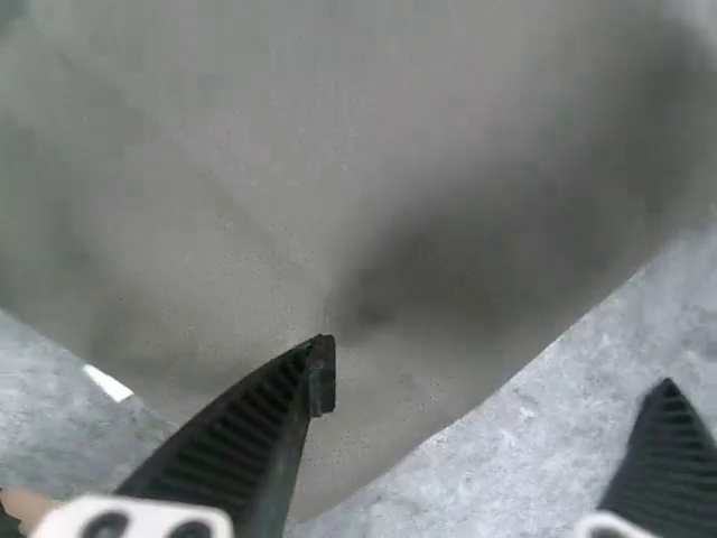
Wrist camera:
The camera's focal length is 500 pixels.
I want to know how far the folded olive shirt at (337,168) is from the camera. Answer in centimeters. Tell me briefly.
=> Measured from the camera, the folded olive shirt at (337,168) is 13.9 cm away.
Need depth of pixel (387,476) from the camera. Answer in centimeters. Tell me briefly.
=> The camera sees pixel (387,476) at a depth of 19.3 cm.
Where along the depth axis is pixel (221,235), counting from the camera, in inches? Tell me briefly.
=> From where the picture was taken, pixel (221,235) is about 5.9 in away.
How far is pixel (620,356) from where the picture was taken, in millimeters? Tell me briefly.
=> Looking through the camera, pixel (620,356) is about 166 mm away.
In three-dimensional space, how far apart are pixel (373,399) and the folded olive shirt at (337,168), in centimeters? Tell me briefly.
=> The 3D distance between pixel (373,399) and the folded olive shirt at (337,168) comes to 8.2 cm.
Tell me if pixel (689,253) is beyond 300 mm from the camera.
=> No
